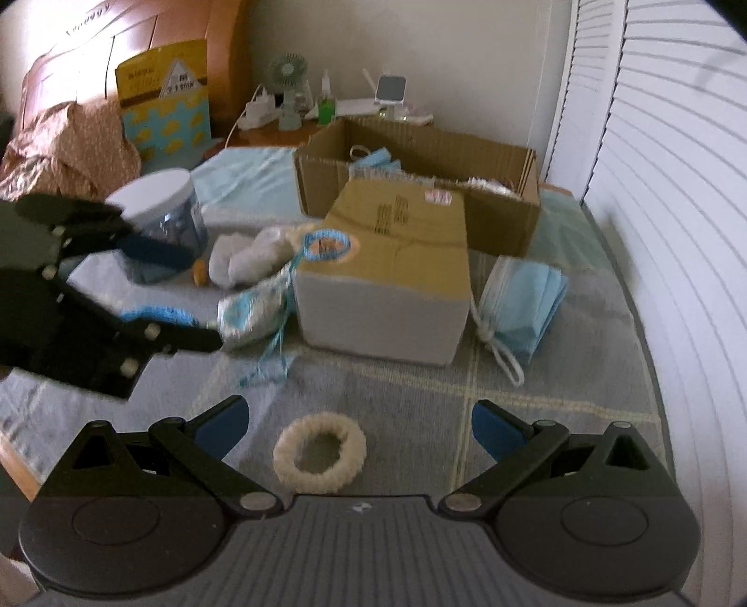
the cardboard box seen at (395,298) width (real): 3.1 in
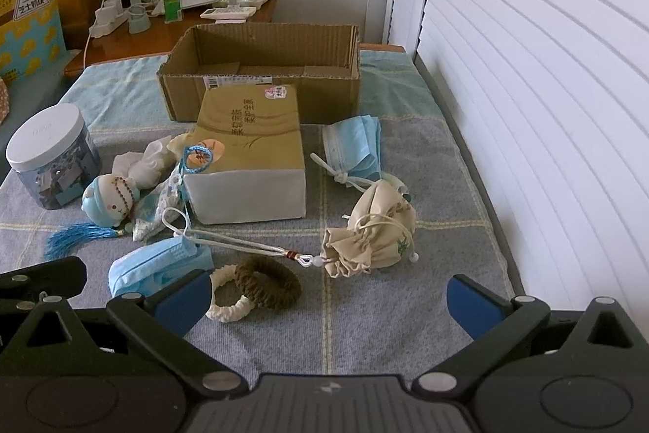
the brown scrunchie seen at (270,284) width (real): 1.8 in
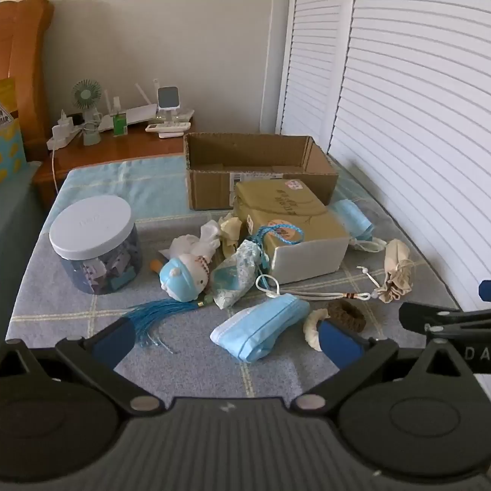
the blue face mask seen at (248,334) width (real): 1.5 in
